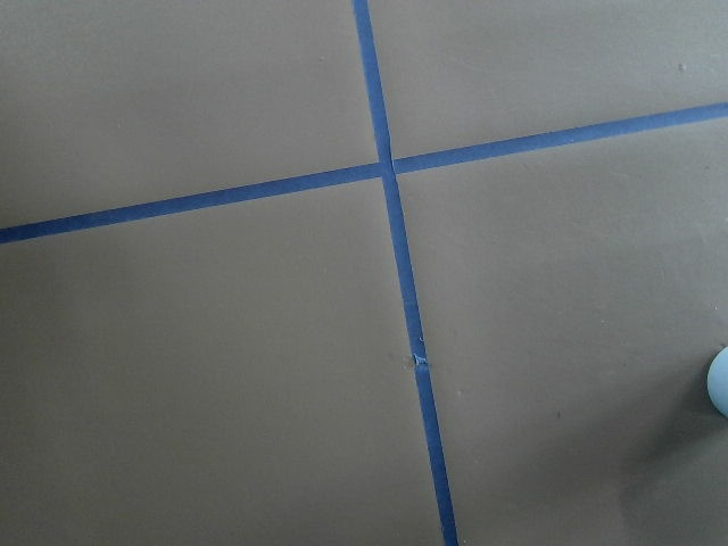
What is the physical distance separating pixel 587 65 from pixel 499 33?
0.206 feet

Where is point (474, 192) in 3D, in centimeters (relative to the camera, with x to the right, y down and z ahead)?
(7.5, -5.7, 36.0)

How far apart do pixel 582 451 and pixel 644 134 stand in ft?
0.724

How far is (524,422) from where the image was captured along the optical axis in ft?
1.204

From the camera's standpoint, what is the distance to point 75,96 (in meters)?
0.357

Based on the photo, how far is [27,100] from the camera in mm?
357

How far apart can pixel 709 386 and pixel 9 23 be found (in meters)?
0.535

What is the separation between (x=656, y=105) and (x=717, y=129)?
0.044m

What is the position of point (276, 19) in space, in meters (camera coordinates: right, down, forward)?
(-0.059, -0.172, 0.354)

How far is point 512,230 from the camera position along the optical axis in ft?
1.183

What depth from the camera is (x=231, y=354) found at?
36.5cm

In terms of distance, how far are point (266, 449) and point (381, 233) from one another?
0.557 ft

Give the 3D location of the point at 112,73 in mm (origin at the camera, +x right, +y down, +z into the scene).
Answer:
(-170, -137, 356)

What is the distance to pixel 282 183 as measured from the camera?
0.360m

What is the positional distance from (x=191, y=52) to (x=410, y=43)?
147mm

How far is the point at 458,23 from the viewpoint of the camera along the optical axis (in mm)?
354

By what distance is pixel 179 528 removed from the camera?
0.370 m

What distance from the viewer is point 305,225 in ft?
1.183
